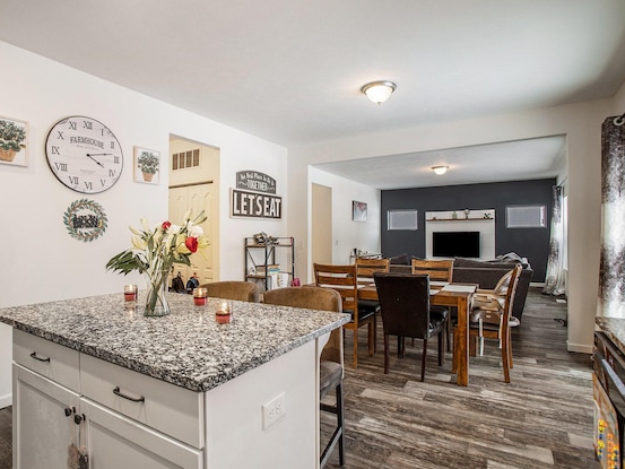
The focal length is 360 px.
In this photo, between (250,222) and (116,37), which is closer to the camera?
(116,37)

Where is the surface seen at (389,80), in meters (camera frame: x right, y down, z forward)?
(0.69, -1.40, 3.35)

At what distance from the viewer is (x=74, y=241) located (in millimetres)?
2907

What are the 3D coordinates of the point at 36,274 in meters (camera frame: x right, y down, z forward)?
(-2.11, 0.30, 2.66)

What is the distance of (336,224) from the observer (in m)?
7.96

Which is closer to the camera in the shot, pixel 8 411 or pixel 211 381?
pixel 211 381

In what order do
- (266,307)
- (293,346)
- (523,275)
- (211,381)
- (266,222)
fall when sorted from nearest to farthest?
(211,381) → (293,346) → (266,307) → (523,275) → (266,222)

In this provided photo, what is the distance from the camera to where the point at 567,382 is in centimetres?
313

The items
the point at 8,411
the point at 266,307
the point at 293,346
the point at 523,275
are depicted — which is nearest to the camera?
the point at 293,346

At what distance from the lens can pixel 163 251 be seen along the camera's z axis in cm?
159

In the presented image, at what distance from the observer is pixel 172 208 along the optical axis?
212 inches

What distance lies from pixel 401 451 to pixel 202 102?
355 centimetres

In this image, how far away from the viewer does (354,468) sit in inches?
76.7

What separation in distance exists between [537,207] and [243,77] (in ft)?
27.1

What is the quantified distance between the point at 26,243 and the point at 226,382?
8.26ft

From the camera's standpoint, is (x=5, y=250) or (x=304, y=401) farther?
(x=5, y=250)

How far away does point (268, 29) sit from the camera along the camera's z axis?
8.16ft

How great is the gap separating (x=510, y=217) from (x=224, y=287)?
8686 mm

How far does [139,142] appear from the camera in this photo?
11.4ft

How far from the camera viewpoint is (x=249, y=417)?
109 cm

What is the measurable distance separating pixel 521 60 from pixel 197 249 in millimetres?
2984

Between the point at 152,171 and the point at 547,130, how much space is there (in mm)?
4274

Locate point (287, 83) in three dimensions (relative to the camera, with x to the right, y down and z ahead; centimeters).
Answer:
(-24, -140, 335)
